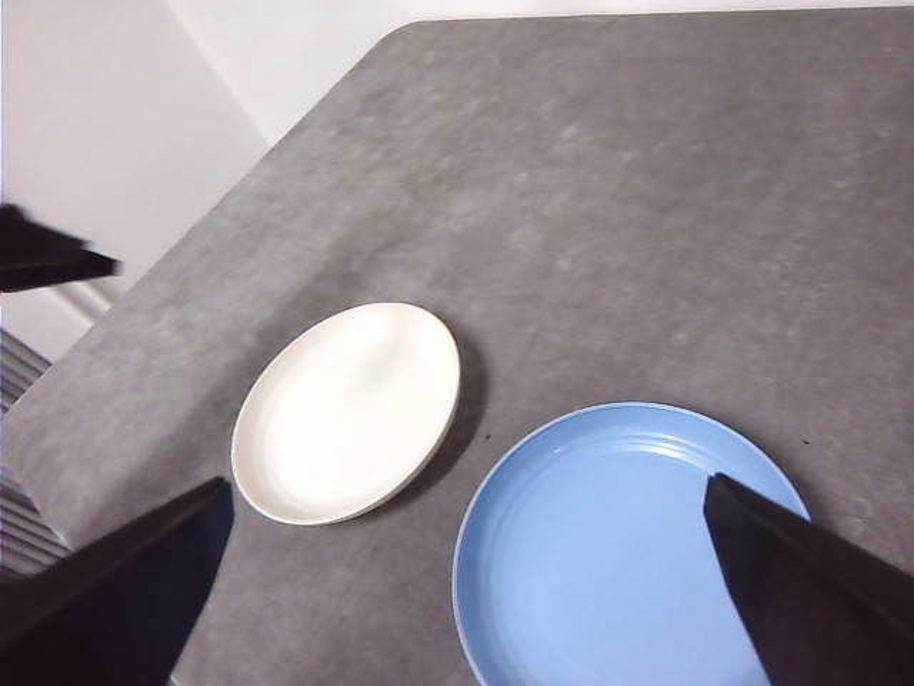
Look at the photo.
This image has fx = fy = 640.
[request] Say how far the tool tip is from the white plate located at [352, 412]. Round it. Say it as you would aloud.
[reply] forty-one centimetres
[request] Is the gripper going to be short of the blue plate located at [629, 550] even after moving 10 centimetres in the direction it points?
[reply] yes
[request] How far left or right should I steer the arm to line up with the blue plate located at [629, 550]? Round it. Say it as you would aloud.
[reply] right nine centimetres
[request] My hand camera: how far up or down to the blue plate located at [629, 550] from my aim? Round it. Say it as you would aloud.
[reply] down eighteen centimetres
